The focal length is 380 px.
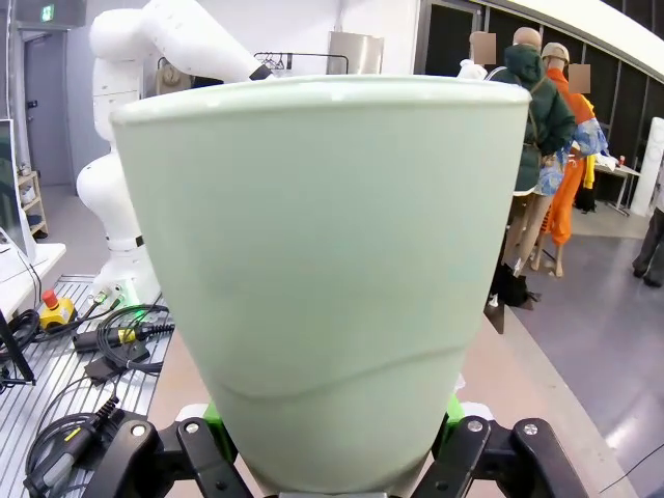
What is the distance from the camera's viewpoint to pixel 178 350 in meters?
0.571

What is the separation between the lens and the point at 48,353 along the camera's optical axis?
0.683 m

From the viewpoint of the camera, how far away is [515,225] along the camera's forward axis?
2121mm

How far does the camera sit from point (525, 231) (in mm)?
2089

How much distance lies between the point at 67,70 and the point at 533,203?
14.943ft

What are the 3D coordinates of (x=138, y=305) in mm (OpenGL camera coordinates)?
(-478, -103, -832)

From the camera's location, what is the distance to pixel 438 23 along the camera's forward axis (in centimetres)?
341.1

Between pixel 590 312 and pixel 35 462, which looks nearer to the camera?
pixel 35 462

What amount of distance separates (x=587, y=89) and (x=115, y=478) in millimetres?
2751

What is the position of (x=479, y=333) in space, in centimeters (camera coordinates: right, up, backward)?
(26.8, -13.0, -65.5)

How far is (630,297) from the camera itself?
2.393m

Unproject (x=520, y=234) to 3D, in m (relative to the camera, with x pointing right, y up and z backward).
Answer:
(1.142, 0.174, -2.128)

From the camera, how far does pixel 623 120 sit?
155.67 inches

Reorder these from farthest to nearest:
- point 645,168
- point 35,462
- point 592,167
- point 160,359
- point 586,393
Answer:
point 645,168, point 592,167, point 586,393, point 160,359, point 35,462

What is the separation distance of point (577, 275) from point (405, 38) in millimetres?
2914

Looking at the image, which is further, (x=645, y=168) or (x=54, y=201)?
(x=645, y=168)

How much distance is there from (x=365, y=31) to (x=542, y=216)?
8.930 ft

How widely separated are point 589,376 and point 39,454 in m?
2.307

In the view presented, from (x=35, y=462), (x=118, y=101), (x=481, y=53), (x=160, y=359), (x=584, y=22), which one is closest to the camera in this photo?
(x=35, y=462)

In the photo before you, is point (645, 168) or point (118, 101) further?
point (645, 168)

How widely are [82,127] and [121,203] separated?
374.3 cm

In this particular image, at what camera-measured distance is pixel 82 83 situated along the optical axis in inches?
121.35

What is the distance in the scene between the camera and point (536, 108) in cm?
157.0
